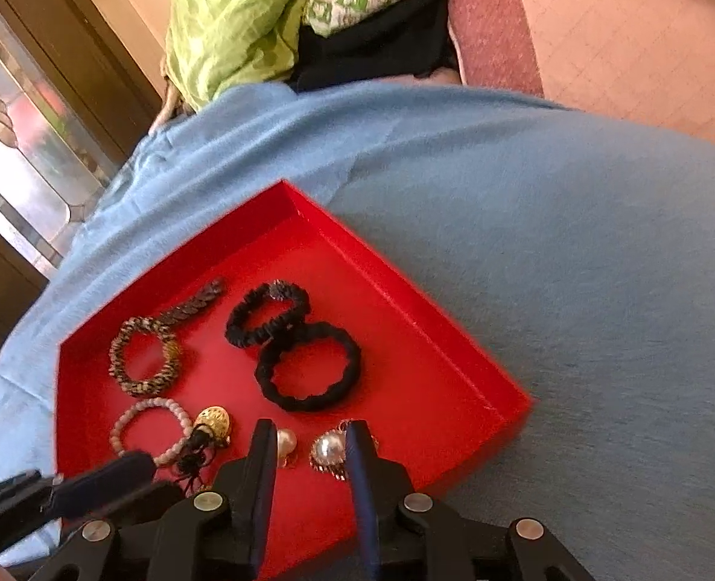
Query: So how far away from us is the surface at (x=14, y=154) in this picture (mm)? Tell me briefly.
Result: Looks like 553 millimetres.
Query: Measure how far the surface at (x=14, y=154) and the surface at (x=489, y=268) are from each other. Give it in mm. Tell me briefly.
Result: 999 millimetres
Query: Determine whether the surface at (x=49, y=99) is located at a distance greater than 330 millimetres from the camera.
Result: yes
